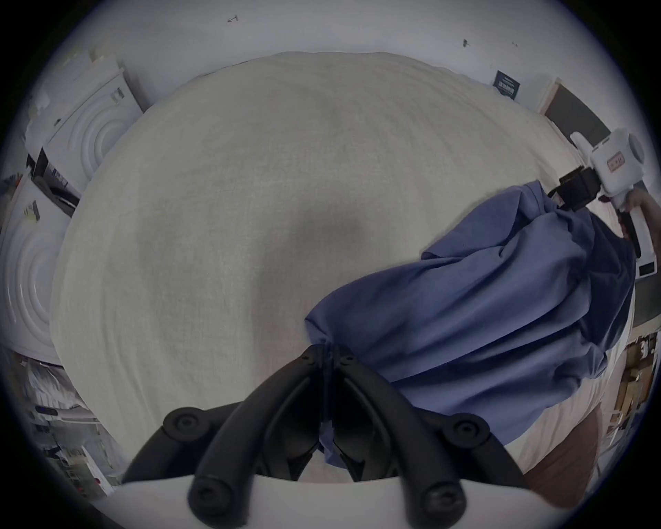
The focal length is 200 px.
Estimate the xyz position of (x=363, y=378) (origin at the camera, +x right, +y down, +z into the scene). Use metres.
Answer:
(0.013, 0.046, 0.070)

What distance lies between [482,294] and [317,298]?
4.77 inches

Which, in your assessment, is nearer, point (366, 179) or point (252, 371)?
point (252, 371)

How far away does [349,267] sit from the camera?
130 mm

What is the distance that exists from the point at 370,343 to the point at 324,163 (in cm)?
15.3

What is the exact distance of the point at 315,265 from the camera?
13.1cm

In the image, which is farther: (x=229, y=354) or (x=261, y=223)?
(x=261, y=223)

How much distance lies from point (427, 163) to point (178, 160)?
11.98 inches

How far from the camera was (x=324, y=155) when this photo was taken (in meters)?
0.17

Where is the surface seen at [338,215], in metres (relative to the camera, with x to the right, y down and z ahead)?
(0.006, -0.037, 0.143)

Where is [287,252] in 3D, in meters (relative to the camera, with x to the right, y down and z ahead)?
(-0.031, -0.009, 0.135)

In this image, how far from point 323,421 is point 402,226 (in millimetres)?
137

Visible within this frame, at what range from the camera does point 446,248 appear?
0.429 feet

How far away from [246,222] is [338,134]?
5.21 inches

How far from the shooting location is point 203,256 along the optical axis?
136mm

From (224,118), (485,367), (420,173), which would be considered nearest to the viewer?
(485,367)

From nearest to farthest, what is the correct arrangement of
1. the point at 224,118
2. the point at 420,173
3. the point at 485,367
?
1. the point at 485,367
2. the point at 420,173
3. the point at 224,118

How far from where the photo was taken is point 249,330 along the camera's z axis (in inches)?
4.66

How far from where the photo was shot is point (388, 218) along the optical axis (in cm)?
14.1

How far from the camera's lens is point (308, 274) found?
129 mm

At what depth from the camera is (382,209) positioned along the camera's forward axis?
144mm

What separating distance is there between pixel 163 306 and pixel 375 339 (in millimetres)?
171

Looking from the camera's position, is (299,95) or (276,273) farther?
(299,95)
